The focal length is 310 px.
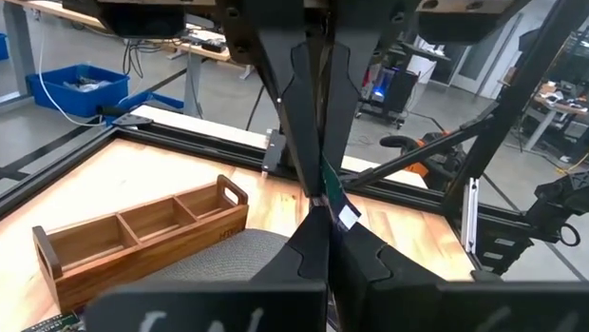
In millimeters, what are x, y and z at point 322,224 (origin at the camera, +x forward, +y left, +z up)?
(90, -8, -17)

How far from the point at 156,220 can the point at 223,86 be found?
3476 mm

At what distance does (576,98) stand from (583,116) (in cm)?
28.0

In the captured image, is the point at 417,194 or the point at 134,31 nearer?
the point at 134,31

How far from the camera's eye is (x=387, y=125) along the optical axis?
13.296ft

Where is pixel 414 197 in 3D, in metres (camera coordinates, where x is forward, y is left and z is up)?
(0.691, -0.273, -0.071)

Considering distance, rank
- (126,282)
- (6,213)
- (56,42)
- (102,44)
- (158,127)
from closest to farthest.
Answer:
(126,282) < (6,213) < (158,127) < (56,42) < (102,44)

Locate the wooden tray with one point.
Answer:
(136, 234)

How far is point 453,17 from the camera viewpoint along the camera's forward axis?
0.149 m

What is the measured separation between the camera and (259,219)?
20.57 inches

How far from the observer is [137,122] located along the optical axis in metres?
0.659

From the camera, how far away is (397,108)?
403.3 cm

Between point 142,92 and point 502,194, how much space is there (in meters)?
3.363

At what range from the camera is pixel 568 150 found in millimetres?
4245

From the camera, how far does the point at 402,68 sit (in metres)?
3.752

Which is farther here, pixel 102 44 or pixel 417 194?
pixel 102 44

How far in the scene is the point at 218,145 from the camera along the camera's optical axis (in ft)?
2.226

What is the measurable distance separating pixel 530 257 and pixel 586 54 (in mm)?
3738
